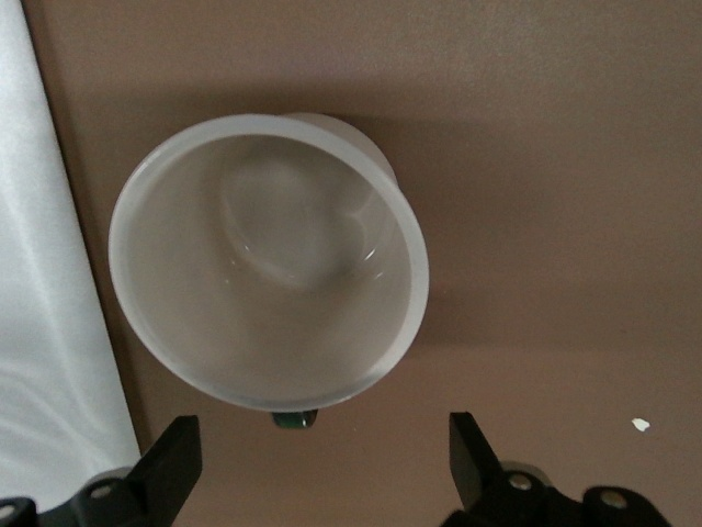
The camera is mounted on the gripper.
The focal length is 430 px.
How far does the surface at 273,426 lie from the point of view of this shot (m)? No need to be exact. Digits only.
0.26

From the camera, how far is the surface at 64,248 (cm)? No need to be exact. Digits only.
22

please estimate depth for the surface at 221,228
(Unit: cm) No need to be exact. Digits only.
21

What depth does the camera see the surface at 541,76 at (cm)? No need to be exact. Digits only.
18

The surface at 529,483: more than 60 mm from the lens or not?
yes

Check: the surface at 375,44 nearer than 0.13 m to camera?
no

